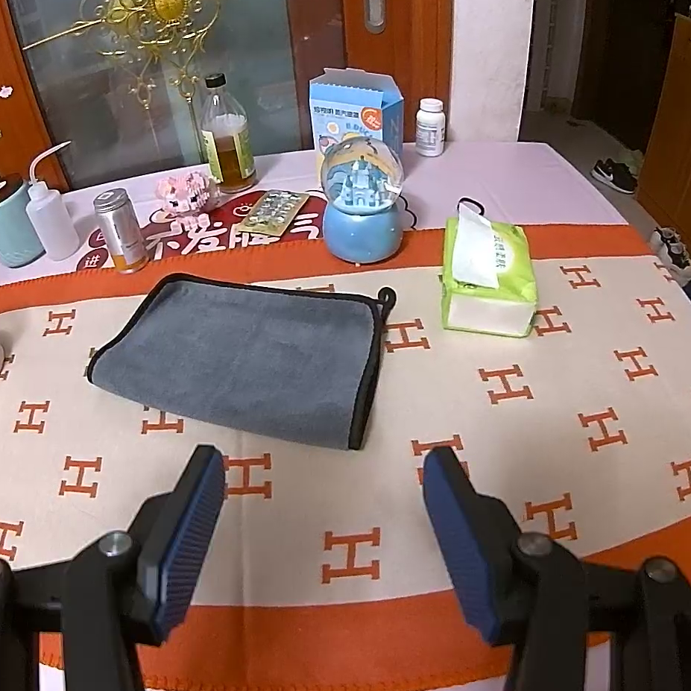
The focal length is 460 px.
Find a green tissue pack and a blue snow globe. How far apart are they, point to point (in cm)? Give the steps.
Green tissue pack: pixel (489, 282), depth ~ 44.7 cm
Blue snow globe: pixel (360, 171), depth ~ 50.6 cm
Offset across the image ~ 18.7 cm
Depth offset = 50.6 - 44.7 = 5.9 cm
Straight-line distance = sqrt(offset across the image**2 + depth offset**2) = sqrt(18.7**2 + 5.9**2) = 19.6 cm
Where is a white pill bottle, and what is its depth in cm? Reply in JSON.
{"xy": [431, 117], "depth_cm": 70.9}
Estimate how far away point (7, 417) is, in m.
0.443
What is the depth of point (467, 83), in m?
0.730
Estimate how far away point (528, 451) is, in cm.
38.3
